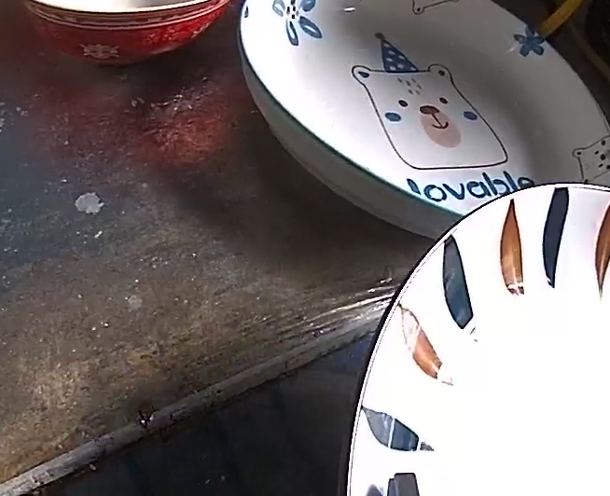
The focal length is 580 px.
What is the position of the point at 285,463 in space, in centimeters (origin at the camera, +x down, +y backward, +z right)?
(6.7, -17.1, -0.7)

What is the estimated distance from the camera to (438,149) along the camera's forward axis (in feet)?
0.827

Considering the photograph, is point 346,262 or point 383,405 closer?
point 383,405

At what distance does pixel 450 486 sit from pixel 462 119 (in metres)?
0.186

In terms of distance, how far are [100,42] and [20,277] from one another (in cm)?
9.5

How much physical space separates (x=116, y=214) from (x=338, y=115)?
10.4 centimetres

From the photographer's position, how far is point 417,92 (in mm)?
274

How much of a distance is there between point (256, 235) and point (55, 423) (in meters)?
0.098

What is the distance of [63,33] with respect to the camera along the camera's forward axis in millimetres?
202

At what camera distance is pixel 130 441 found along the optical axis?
0.161m

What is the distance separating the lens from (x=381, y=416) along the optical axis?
127 mm

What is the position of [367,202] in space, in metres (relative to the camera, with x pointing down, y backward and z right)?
(-0.016, -0.203, 0.022)

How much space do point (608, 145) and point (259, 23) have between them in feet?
0.570

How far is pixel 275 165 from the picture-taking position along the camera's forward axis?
9.20 inches

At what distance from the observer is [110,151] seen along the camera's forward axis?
217 millimetres

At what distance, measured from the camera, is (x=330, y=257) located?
0.706ft

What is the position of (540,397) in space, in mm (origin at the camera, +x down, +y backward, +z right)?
(45, -163, 73)

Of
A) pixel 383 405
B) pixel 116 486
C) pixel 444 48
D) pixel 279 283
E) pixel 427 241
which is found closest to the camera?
pixel 383 405

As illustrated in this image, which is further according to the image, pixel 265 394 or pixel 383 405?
pixel 265 394

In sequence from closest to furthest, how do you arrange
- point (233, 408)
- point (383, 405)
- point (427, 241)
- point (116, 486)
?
point (383, 405)
point (116, 486)
point (233, 408)
point (427, 241)

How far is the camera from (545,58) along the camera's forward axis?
0.947 feet

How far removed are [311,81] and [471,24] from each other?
0.113 m

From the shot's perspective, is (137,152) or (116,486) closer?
(116,486)
